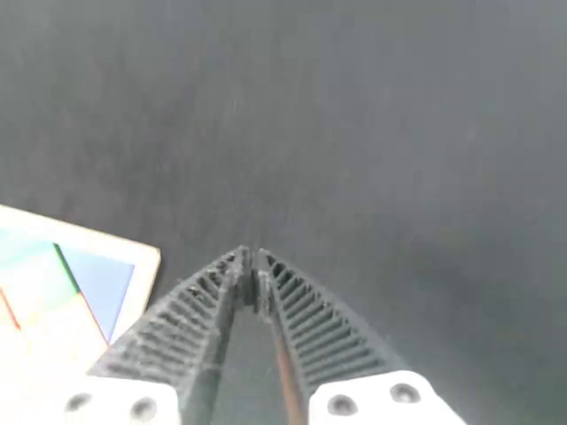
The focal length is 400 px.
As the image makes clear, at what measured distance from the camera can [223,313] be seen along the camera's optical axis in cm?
10.3

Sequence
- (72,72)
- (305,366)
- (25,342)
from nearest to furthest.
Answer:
(305,366), (25,342), (72,72)

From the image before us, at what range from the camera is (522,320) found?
0.825 feet

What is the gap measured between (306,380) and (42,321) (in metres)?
0.201

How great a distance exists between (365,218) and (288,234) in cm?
5.0

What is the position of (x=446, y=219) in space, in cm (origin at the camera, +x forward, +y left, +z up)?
(26.0, -10.8, -0.8)

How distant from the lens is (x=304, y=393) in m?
0.079

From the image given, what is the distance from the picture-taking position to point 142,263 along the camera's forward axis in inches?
9.31

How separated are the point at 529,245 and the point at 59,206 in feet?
0.962

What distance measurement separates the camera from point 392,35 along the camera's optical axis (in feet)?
0.912

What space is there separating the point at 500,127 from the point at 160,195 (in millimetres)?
229

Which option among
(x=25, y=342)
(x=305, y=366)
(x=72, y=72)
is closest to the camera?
(x=305, y=366)

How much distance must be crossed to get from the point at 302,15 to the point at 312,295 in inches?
9.03

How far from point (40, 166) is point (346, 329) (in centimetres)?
22.5

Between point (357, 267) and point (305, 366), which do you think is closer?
point (305, 366)

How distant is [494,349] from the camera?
0.247 meters

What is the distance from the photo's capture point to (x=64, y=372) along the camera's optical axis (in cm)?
22.1

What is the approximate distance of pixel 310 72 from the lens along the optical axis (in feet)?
0.881

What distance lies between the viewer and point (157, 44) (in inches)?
10.36

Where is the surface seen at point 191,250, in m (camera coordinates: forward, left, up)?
(0.243, 0.052, -0.026)

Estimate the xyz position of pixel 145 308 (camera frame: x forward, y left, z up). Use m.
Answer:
(0.235, 0.077, -0.060)

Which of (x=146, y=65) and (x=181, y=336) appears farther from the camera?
(x=146, y=65)
